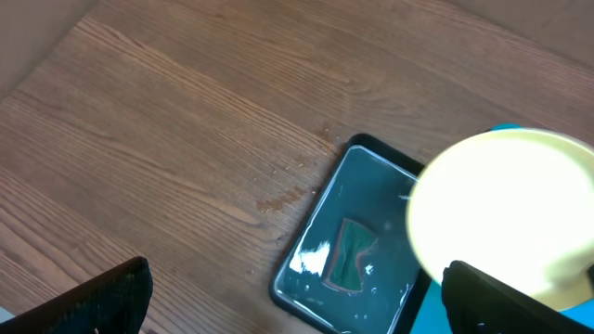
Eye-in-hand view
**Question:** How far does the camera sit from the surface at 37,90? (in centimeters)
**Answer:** Looks like 48.3 centimeters.

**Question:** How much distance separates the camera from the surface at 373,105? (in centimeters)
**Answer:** Roughly 50.6 centimeters.

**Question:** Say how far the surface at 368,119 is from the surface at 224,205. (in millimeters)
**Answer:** Approximately 269 millimeters.

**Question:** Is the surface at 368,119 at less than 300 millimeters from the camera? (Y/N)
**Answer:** N

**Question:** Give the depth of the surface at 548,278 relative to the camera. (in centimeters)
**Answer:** Somewhere near 30.0 centimeters.

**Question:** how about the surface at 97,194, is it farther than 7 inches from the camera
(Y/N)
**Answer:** Y

